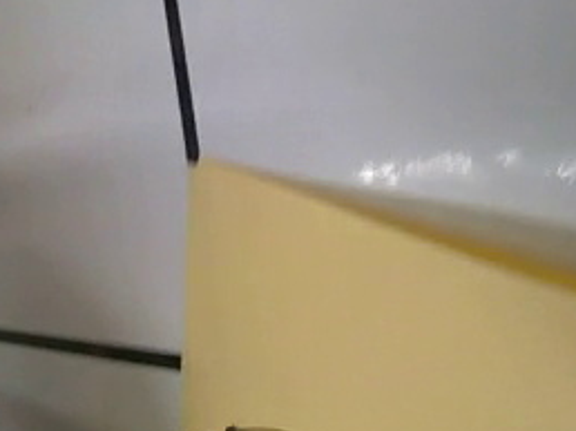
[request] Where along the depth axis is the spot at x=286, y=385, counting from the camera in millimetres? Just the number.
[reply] 165
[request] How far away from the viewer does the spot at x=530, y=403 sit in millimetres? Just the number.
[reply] 133
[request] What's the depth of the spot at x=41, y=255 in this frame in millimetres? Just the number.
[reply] 212
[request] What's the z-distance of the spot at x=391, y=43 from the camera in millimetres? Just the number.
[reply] 136
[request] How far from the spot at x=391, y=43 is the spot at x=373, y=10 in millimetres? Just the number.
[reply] 6
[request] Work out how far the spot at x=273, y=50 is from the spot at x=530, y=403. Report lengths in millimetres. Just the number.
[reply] 69
